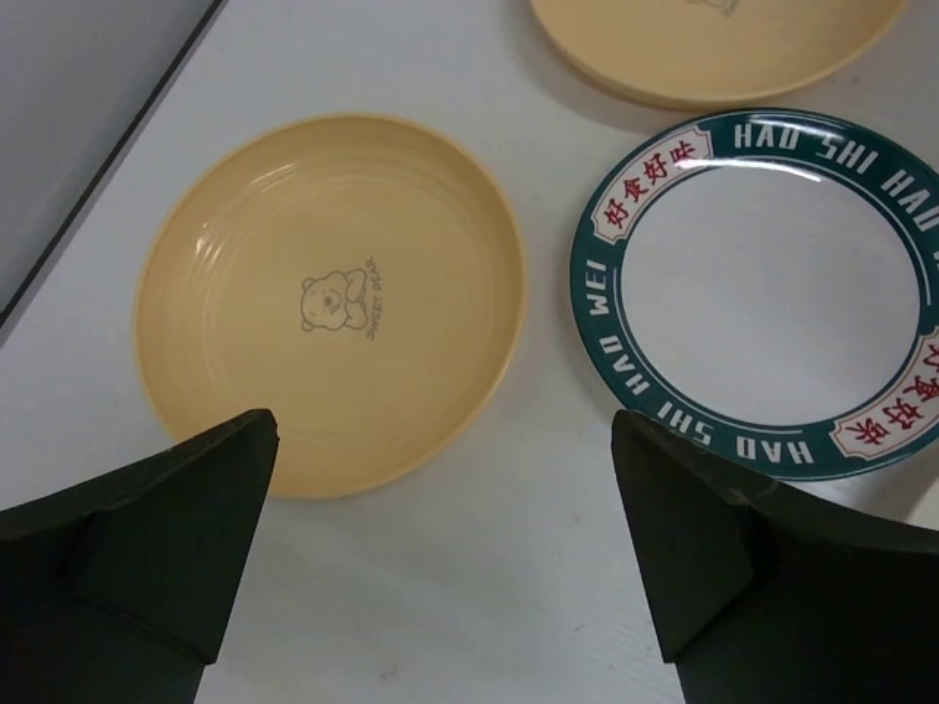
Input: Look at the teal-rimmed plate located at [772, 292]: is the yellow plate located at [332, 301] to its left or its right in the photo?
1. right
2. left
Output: 2
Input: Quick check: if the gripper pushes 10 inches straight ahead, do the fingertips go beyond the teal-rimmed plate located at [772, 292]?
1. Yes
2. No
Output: 1
